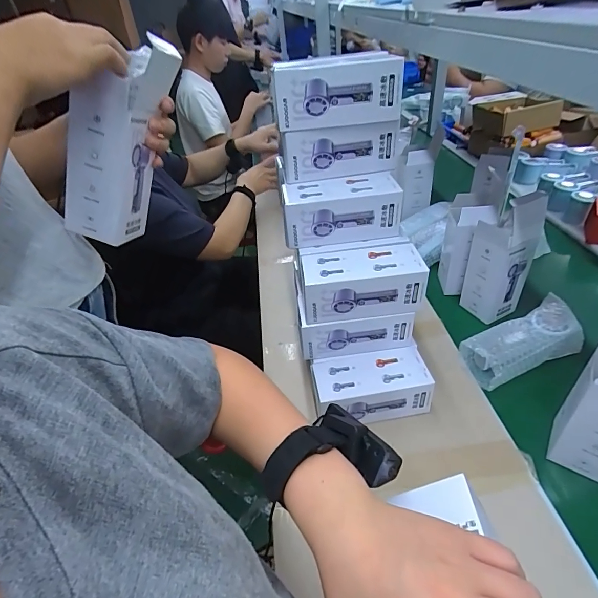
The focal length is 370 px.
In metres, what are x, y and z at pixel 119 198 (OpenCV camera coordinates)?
(-0.223, -0.125, 0.462)

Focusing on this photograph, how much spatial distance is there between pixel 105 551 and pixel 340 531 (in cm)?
12.1

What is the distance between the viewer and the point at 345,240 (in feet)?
1.770

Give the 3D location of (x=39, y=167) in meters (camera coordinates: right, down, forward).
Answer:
(-0.421, -0.214, 0.603)

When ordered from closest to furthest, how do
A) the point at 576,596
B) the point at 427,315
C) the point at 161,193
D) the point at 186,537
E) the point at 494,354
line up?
the point at 186,537
the point at 576,596
the point at 494,354
the point at 427,315
the point at 161,193

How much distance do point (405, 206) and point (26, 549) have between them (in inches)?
41.22

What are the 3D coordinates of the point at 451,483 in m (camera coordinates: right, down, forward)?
(0.108, 0.130, 0.263)

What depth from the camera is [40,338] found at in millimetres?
190

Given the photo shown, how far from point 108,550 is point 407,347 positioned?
18.80 inches

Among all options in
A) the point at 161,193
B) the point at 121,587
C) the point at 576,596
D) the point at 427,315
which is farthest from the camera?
the point at 161,193

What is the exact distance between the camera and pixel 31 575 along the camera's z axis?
5.22 inches

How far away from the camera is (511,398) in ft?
1.952

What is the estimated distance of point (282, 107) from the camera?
482mm

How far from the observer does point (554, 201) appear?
918mm

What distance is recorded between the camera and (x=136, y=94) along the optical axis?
40.8 centimetres

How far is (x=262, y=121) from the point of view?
169.6cm

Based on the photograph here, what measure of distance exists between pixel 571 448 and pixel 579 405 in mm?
75

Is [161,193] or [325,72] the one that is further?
[161,193]

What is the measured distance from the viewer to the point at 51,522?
14.8cm

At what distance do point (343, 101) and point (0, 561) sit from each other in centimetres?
52.0

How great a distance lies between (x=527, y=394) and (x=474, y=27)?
1.745 ft

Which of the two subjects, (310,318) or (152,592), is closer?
(152,592)

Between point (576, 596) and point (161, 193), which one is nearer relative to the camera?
point (576, 596)
